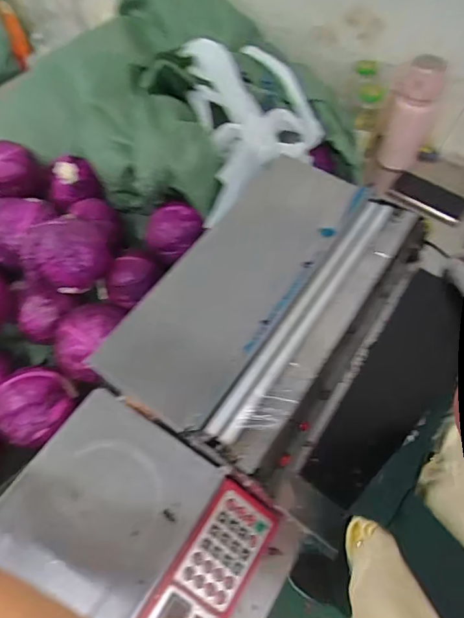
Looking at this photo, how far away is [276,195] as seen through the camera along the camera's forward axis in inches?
25.07

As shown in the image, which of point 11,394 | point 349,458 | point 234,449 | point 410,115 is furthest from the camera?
point 410,115

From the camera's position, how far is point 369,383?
2.173 feet

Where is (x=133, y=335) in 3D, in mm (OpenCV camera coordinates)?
(-128, 34, 535)

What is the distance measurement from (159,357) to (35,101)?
0.62 m

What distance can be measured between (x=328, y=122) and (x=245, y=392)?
0.51 metres

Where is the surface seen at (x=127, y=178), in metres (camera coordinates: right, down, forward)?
(-0.182, -0.228, 0.720)

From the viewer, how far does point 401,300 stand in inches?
25.33

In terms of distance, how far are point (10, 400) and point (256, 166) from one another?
514mm

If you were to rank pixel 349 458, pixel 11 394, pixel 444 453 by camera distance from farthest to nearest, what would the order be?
1. pixel 349 458
2. pixel 11 394
3. pixel 444 453

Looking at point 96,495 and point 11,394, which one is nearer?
point 96,495

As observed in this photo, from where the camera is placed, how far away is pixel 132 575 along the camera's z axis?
18.06 inches

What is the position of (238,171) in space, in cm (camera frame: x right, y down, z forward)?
(1.1, -22.6, 68.0)

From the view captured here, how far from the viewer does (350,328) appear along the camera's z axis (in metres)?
0.56

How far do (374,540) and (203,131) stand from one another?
0.59 m

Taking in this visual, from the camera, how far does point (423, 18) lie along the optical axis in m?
0.77

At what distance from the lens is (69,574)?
458mm

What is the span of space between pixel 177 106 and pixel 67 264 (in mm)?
325

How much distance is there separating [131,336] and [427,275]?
464 mm

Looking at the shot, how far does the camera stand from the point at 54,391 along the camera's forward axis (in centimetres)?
59.0

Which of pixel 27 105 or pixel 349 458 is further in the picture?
pixel 27 105

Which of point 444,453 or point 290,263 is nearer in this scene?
point 444,453

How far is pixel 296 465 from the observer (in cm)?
51.9
